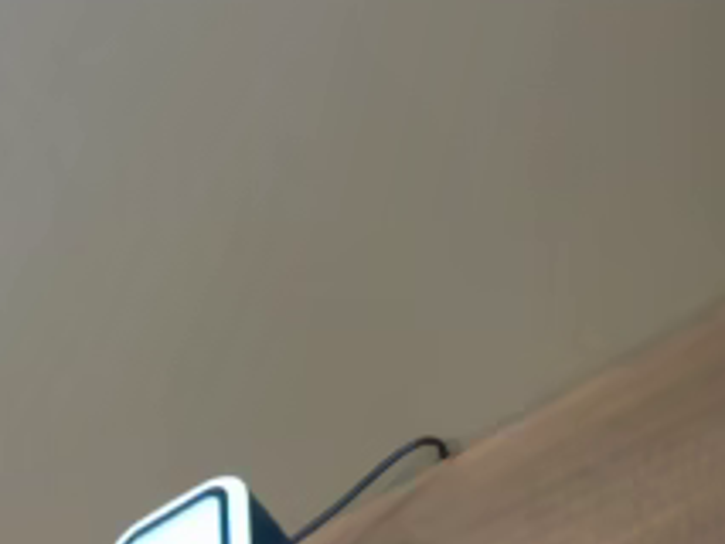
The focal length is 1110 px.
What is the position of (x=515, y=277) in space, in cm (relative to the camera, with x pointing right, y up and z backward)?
(8.6, -0.3, -60.8)

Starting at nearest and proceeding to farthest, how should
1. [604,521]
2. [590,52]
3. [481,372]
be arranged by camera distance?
[604,521], [590,52], [481,372]

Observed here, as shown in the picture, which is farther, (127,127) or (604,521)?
(127,127)

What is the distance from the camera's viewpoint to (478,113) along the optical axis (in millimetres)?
581

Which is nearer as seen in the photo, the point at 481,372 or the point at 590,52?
the point at 590,52

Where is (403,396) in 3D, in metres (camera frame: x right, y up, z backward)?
(0.025, -0.072, -0.638)

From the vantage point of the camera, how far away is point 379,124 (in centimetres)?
58.7

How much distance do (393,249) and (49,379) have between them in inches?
8.32

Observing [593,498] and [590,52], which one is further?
[590,52]

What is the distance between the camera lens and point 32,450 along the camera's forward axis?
0.669 m

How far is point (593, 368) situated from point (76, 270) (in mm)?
291

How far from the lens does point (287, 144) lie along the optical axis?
594 millimetres

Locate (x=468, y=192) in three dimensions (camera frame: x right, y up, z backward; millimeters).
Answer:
(58, 42, -594)

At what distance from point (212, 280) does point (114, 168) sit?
7.7 cm

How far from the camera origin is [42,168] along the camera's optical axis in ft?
2.002

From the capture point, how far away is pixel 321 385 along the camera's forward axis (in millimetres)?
639

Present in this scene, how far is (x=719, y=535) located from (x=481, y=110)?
260 mm

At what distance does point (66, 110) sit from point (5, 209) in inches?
2.57

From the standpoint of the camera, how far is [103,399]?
2.145 feet

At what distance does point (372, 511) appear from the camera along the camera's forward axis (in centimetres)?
64.5

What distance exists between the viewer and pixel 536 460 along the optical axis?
1.886 feet

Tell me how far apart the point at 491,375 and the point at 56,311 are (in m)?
0.244

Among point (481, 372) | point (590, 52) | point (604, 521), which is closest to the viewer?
point (604, 521)
